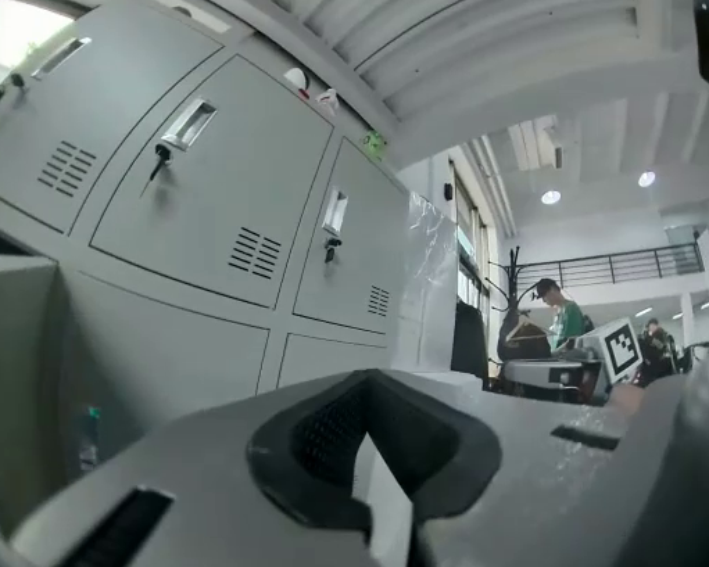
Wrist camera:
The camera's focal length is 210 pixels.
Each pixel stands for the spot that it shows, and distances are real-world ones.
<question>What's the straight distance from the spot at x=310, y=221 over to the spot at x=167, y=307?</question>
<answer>25.5 cm.</answer>
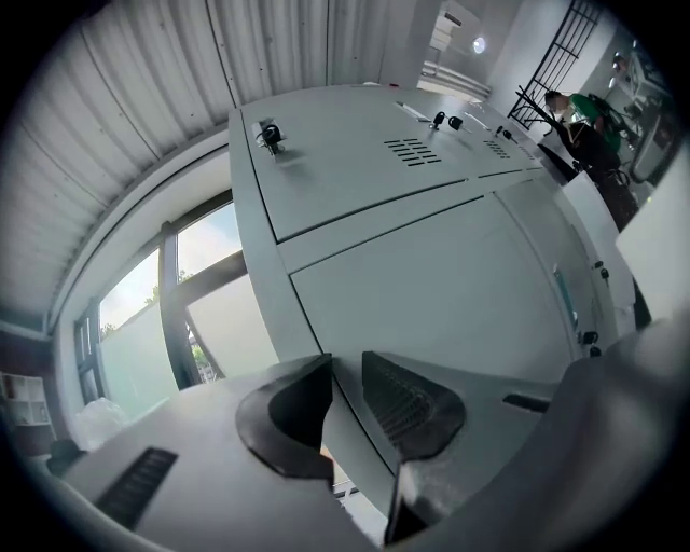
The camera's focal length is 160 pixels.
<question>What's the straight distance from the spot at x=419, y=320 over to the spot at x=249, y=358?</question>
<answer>99.4 cm.</answer>
